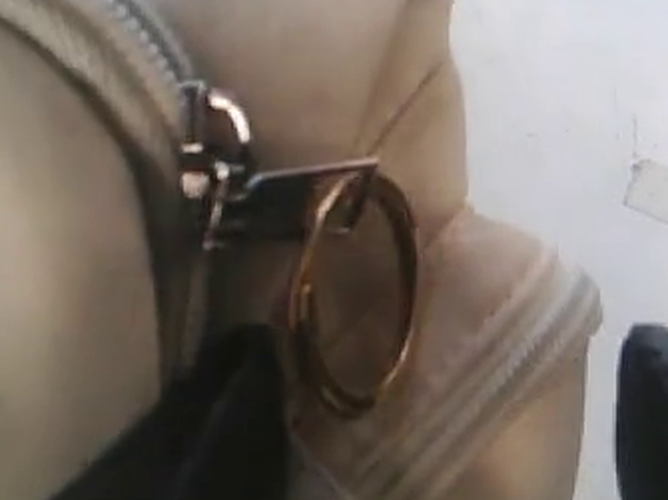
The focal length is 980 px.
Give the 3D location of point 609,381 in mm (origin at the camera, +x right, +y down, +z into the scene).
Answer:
(77, 37, 275)

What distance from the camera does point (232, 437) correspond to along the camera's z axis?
3.87 inches

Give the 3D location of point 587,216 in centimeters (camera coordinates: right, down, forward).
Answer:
(7.8, -1.0, 29.7)

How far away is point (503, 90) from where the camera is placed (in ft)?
1.032

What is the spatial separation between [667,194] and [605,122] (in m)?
0.031

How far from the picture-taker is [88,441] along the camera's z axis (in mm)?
99

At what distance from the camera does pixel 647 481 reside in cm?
11.7

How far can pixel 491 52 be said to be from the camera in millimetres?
321

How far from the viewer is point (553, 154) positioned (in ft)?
1.003

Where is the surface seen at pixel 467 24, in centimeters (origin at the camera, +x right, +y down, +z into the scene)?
(4.5, -7.6, 32.4)

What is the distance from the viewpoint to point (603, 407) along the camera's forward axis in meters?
0.271

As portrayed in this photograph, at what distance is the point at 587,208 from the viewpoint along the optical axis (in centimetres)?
29.8

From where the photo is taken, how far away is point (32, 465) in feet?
0.322

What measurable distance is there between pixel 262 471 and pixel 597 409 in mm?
184
